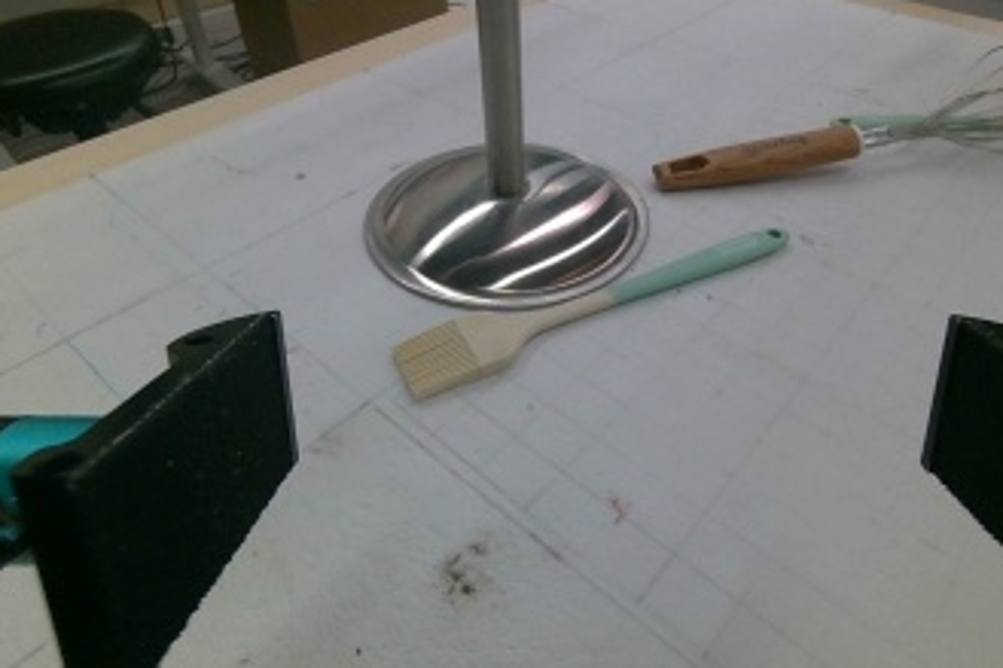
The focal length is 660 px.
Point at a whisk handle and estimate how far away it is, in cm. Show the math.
Location: (772, 157)
Edge pixels: (658, 179), (862, 142)
Size in pixels = √((862 − 658)² + (179 − 142)²) = 207 px
True size ≈ 12.1 cm
Depth = focal length × true size ÷ size in pixels = 660 × 12.1 ÷ 207 = 38.6 cm
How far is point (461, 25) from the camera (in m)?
0.59
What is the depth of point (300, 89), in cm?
47.6
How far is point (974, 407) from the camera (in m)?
0.09
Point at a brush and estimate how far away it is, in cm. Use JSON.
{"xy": [464, 349], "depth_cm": 27.3}
